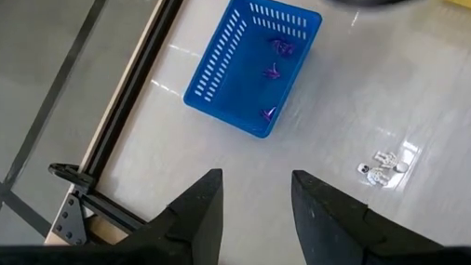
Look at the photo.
I want to know how far the blue basket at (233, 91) is from the camera.
About 0.402m.

Say how far the tool tip is from the small white skeleton at (378, 178).
About 0.277m.

Is the blue basket left or right of the gripper, and by how much?
Left 0.008m.

